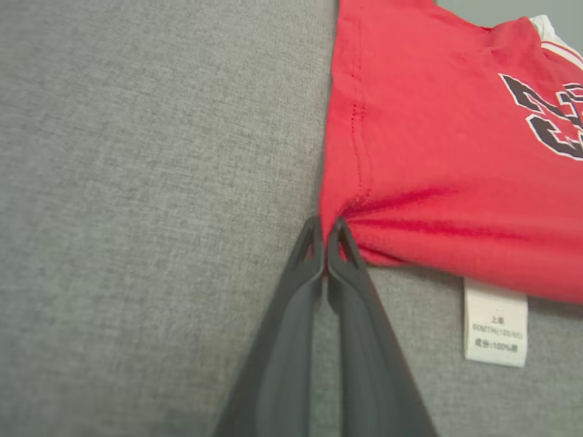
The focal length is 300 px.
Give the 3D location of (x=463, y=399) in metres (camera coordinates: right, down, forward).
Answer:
(0.058, 0.061, 0.095)

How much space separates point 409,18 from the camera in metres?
0.219

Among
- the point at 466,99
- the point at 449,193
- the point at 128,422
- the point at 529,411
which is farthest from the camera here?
the point at 466,99

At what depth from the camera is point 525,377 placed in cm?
10.3

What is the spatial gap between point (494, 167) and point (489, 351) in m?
0.095

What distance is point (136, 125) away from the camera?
11.2 cm

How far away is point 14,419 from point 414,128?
180 millimetres

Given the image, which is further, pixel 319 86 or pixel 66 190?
pixel 319 86

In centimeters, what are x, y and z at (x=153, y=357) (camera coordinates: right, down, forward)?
(-3.7, 3.8, 8.3)

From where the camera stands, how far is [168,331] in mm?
86

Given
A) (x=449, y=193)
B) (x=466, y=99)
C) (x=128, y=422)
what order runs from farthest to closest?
(x=466, y=99), (x=449, y=193), (x=128, y=422)

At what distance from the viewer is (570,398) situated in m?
0.103

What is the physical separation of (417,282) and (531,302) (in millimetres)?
55

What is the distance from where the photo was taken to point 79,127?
0.107m

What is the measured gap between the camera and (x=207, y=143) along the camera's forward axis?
0.115 metres

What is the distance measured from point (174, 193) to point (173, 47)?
80 millimetres

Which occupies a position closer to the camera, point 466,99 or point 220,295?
point 220,295

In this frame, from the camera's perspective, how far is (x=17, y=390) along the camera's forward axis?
0.074 meters

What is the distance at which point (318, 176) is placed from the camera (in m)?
0.120

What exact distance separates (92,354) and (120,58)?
0.115 meters

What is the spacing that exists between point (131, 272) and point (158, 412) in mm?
38

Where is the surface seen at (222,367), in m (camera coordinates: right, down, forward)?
(-0.019, 0.042, 0.085)
